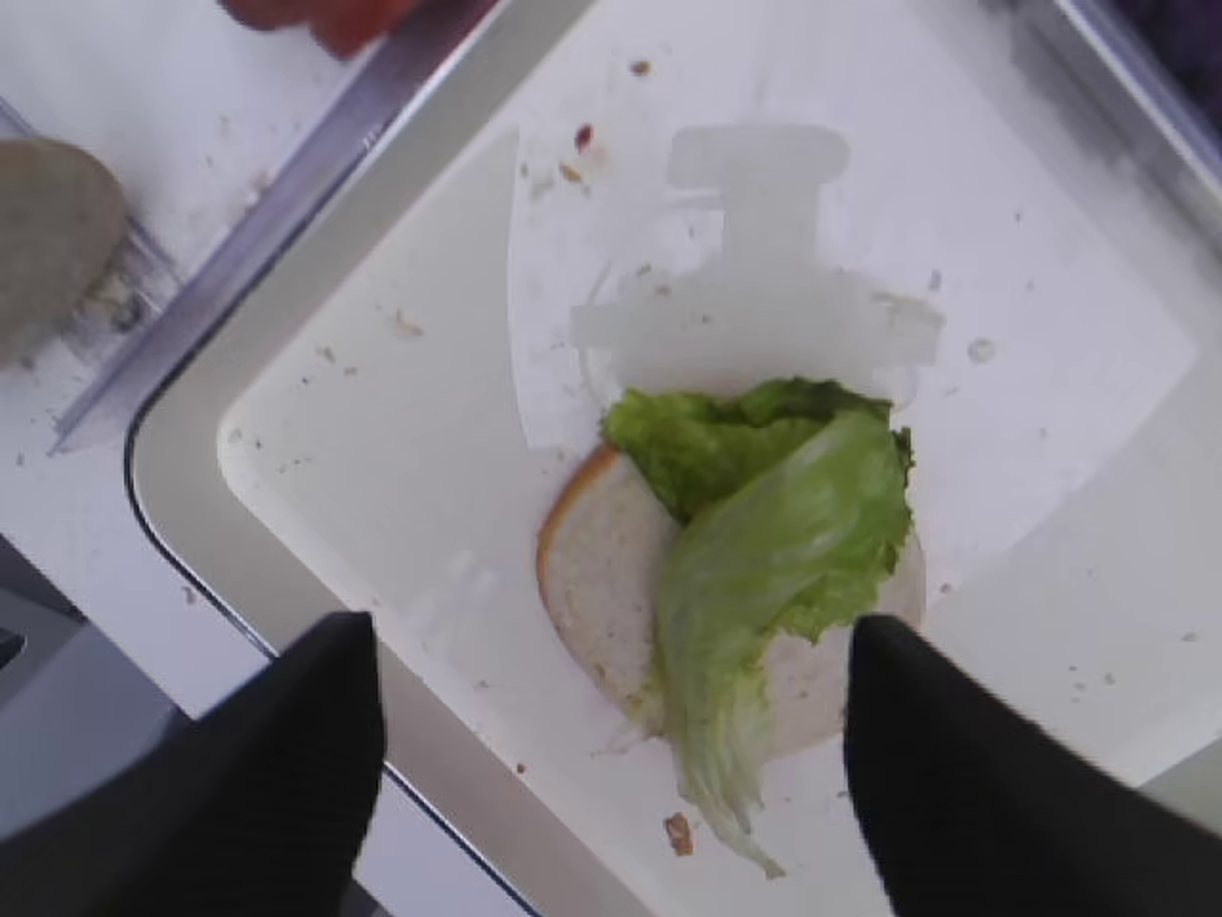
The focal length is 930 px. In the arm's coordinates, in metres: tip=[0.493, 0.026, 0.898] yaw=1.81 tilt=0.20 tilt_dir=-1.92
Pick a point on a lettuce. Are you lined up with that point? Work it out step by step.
Lettuce: at (783, 537)
Spot straight below the gripper: (685, 463)
Offset right in the picture: about 0.022 m
Offset up in the picture: about -0.007 m
Picture right, in the arm's axes = (cos(yaw), sin(yaw)) = (cos(1.81), sin(1.81)) = (-0.237, 0.972)
Picture up, in the arm's axes = (-sin(yaw), cos(yaw)) = (-0.972, -0.237)
Move = offset right * picture right + offset up * picture up = 0.022 * (-0.237, 0.972) + (-0.007) * (-0.972, -0.237) = (0.002, 0.023) m
New position = tip + move = (0.493, 0.026) + (0.002, 0.023) = (0.495, 0.049) m
Distance to move = sqrt(0.002^2 + 0.023^2) = 0.023 m
Lined up (within 0.02 m)? 0.023 >= 0.02, so no
